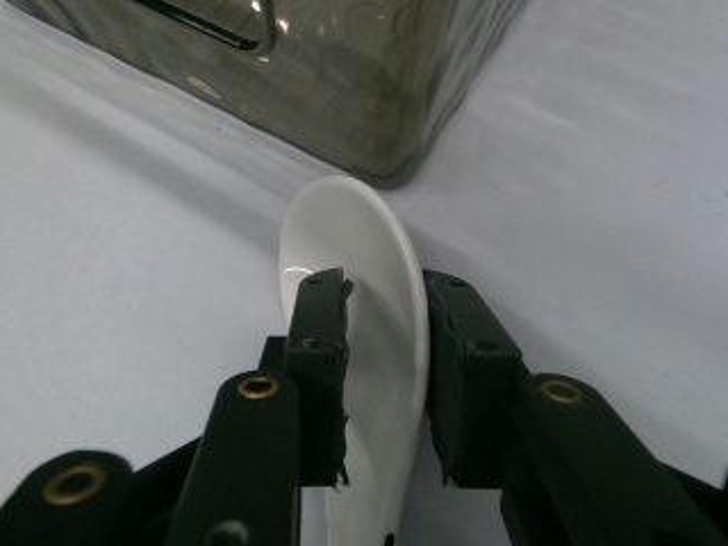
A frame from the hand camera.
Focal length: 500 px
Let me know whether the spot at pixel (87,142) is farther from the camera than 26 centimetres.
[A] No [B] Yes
[A] No
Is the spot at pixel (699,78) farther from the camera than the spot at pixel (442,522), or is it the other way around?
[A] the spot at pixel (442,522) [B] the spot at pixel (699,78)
[B] the spot at pixel (699,78)
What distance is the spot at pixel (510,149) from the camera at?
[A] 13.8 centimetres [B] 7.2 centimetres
[A] 13.8 centimetres
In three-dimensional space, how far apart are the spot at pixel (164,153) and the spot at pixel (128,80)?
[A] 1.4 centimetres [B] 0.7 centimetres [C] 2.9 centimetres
[C] 2.9 centimetres
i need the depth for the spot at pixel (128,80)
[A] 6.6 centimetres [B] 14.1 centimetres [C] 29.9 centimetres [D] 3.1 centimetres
[B] 14.1 centimetres
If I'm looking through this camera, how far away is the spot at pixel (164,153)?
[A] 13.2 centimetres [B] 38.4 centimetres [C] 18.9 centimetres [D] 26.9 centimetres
[A] 13.2 centimetres
